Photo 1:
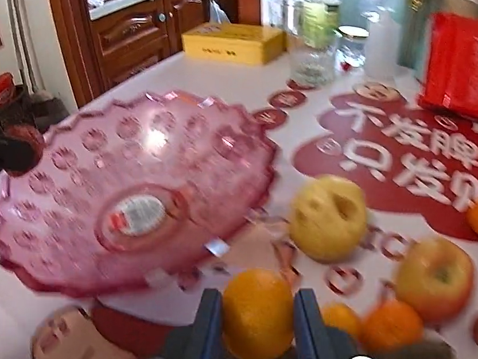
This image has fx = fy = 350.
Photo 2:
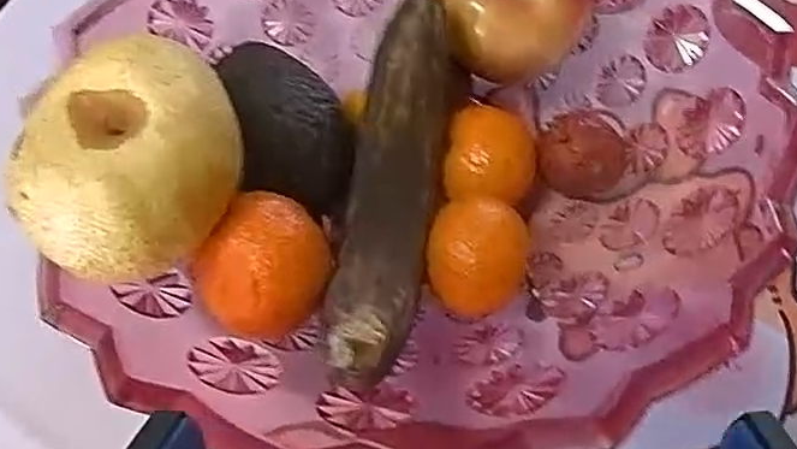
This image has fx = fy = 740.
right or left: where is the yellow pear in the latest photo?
left
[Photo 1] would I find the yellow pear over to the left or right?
right
